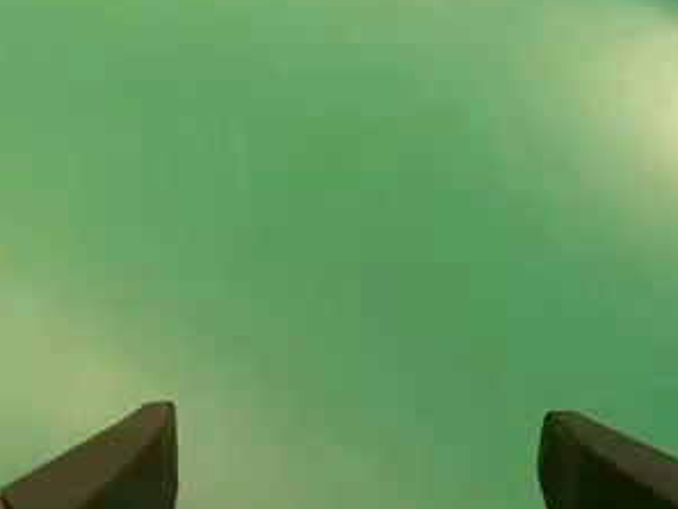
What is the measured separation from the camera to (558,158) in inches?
6.51

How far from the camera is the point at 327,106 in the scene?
0.494 feet

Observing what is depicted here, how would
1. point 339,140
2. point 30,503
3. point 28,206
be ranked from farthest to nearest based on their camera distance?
point 339,140 > point 28,206 > point 30,503

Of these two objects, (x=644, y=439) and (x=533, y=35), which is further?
(x=533, y=35)

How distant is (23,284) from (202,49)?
62 mm

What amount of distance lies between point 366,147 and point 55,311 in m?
0.068

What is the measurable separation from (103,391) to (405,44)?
0.339ft

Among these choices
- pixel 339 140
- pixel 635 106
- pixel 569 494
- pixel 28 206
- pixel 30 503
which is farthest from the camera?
pixel 635 106

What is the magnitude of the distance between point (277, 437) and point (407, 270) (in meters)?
0.041

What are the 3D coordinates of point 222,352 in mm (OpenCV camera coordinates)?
(-18, 16, 115)

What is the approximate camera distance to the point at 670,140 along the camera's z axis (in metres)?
0.182

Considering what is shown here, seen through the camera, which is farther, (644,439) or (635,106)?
(635,106)

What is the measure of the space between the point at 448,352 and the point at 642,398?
3.9 centimetres

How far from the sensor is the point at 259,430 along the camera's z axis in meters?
0.110

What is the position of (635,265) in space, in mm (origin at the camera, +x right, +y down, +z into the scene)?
(61, 3, 156)

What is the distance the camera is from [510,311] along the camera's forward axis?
0.139 m

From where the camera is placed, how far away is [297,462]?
0.361 ft

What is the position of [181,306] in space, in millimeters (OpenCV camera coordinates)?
(-25, 8, 117)

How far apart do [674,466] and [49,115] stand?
10.9 cm

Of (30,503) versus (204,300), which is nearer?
(30,503)

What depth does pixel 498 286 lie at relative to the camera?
0.141 metres

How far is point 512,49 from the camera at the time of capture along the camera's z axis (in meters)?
0.180

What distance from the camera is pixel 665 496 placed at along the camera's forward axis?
0.075m
